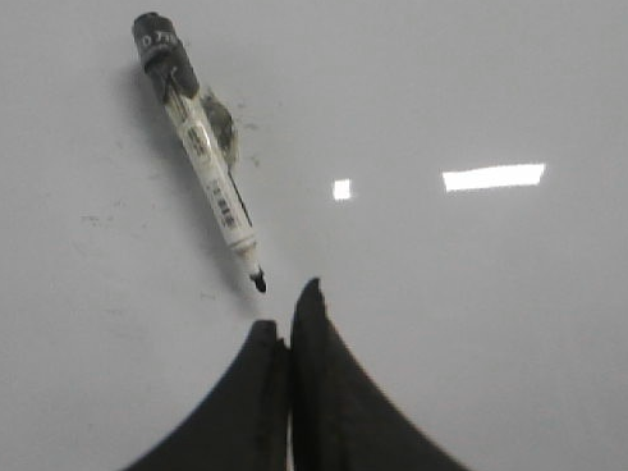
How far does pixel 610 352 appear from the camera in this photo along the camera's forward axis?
32.1 cm

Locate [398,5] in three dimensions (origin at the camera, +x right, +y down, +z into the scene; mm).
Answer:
(42, -116, 316)

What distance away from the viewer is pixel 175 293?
0.31 meters

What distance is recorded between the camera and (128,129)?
1.021 feet

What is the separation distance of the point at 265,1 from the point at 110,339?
186 mm

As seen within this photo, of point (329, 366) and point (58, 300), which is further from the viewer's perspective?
point (58, 300)

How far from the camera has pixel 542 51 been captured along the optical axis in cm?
31.9

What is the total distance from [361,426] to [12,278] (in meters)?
0.28

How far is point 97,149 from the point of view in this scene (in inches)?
12.23

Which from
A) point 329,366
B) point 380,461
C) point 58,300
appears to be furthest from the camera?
point 58,300

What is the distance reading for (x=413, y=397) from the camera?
0.32 m

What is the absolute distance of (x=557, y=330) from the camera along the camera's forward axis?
32.1 centimetres

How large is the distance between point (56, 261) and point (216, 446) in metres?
0.26

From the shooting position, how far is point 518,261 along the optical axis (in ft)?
1.05

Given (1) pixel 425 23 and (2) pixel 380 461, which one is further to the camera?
(1) pixel 425 23

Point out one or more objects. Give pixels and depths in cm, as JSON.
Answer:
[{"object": "marker", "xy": [197, 151], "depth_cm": 28.8}]

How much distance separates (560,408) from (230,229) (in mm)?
187

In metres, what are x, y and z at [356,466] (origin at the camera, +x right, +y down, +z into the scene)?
(0.005, 0.026, 0.071)
